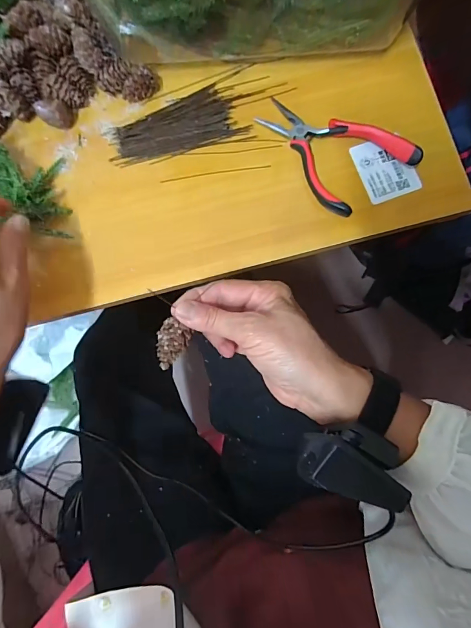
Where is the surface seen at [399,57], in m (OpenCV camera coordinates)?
(0.156, -0.244, 0.353)

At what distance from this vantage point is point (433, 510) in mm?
249

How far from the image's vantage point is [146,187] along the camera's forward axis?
0.345 meters

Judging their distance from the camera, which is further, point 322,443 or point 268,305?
point 268,305

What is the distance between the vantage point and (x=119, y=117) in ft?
1.159

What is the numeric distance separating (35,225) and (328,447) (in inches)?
11.89

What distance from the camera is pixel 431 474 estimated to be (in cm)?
24.0

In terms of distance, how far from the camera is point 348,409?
244 millimetres

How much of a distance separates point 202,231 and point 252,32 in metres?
0.192

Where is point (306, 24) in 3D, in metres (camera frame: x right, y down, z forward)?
(0.061, -0.250, 0.320)

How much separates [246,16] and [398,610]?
1.551 feet

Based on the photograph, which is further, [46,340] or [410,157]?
[46,340]

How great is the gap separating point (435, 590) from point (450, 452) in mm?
79

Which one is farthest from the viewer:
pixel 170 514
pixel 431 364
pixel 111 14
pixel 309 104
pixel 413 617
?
pixel 431 364

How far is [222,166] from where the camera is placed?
344 millimetres

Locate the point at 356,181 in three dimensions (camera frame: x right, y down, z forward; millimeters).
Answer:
(112, -122, 343)

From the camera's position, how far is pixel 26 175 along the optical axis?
13.61 inches

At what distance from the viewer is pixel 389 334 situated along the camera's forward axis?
0.816 meters

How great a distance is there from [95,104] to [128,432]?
0.340 m

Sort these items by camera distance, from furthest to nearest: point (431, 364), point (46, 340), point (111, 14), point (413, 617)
point (431, 364) > point (46, 340) > point (111, 14) > point (413, 617)

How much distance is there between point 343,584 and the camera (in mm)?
263

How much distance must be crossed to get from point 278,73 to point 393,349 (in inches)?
24.97

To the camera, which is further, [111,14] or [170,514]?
[170,514]
